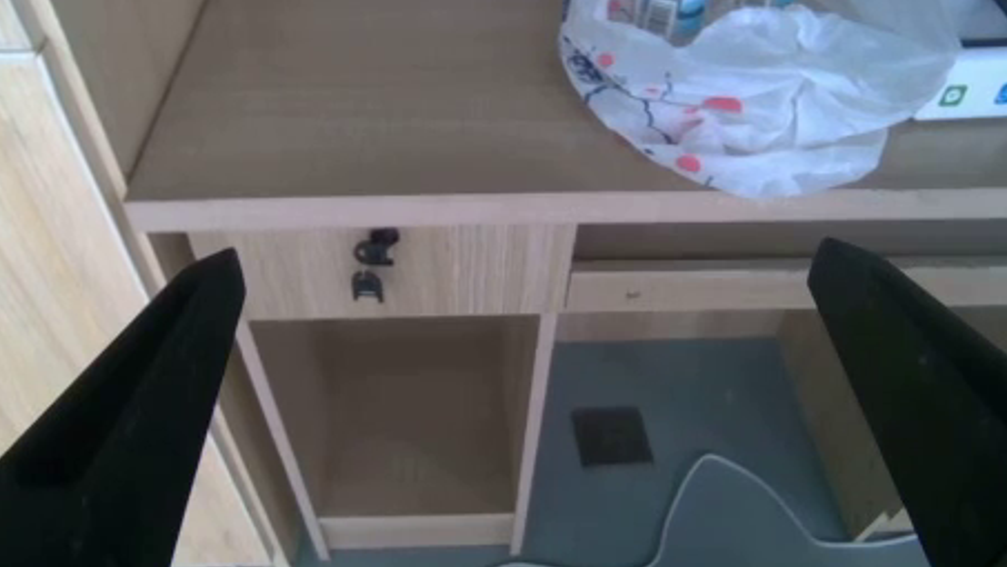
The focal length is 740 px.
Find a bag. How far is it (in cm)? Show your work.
Pixel: (759, 107)
Edges: (561, 48), (959, 43)
Span in the image = sqrt((959 - 561)^2 + (48 - 43)^2) = 398 px
Physical span: about 27.1 cm
Distance = focal length * physical span / span in the image = 740 * 27.1 / 398 = 50.4 cm
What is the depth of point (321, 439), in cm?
94.4
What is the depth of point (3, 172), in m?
0.476
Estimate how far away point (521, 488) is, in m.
0.875
